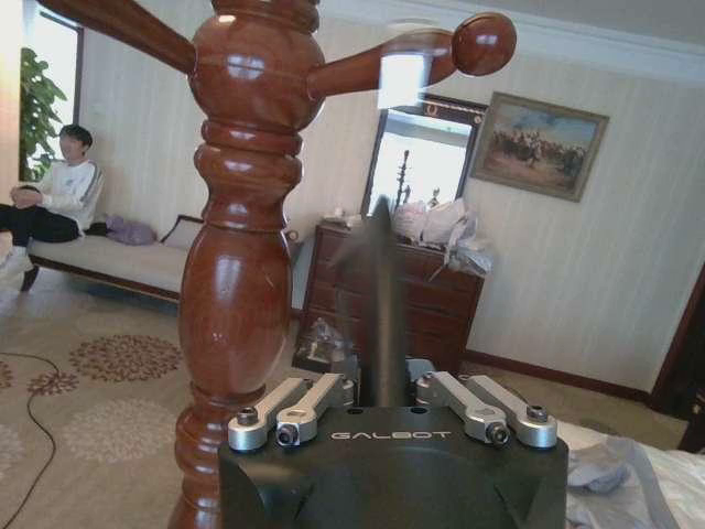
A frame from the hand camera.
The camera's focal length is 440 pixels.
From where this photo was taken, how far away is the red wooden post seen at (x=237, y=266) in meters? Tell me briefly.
Around 0.30 m.
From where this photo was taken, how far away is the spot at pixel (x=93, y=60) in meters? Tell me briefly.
Around 3.31 m.
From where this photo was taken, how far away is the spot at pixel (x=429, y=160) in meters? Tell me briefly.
Around 3.16 m.
